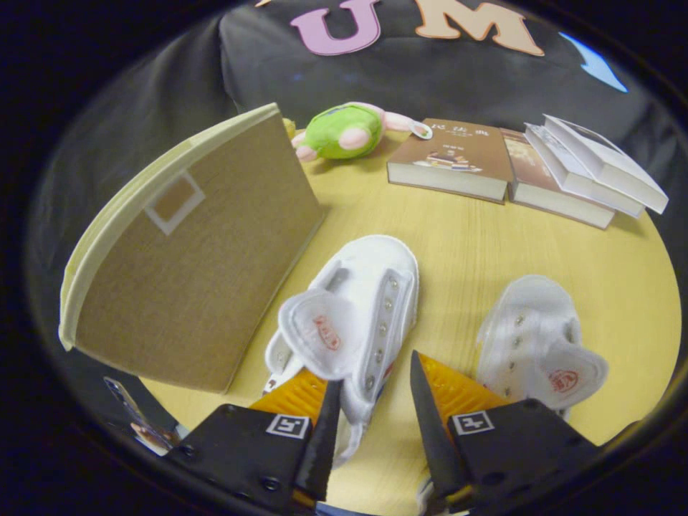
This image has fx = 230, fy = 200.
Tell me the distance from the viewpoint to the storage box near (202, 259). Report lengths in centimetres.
Close to 15.2 cm.
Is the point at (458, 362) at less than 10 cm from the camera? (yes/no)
no
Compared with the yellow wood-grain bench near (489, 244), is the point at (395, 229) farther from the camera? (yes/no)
yes
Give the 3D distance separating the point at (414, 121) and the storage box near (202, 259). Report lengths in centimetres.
About 39.8 cm.
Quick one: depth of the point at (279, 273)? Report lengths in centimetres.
Its depth is about 24.3 cm.
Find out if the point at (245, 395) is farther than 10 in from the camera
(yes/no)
no
